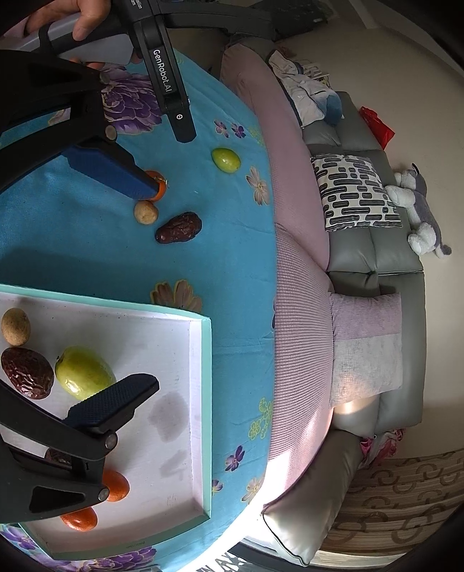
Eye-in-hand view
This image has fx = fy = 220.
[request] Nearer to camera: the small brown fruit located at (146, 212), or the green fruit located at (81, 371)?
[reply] green fruit
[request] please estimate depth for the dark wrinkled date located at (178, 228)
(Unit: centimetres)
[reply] 22.5
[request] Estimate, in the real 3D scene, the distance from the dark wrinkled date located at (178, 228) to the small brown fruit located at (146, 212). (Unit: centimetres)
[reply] 4.0
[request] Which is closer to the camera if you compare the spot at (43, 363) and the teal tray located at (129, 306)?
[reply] spot at (43, 363)
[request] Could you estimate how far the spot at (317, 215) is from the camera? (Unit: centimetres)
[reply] 72.6
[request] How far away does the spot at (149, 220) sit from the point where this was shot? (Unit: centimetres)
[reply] 20.7
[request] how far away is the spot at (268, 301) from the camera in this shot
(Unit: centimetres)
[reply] 37.0
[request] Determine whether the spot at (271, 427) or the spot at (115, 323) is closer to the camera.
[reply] spot at (115, 323)
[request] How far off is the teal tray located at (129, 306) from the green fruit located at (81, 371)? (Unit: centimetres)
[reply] 6.5
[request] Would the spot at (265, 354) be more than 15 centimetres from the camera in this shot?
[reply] Yep.
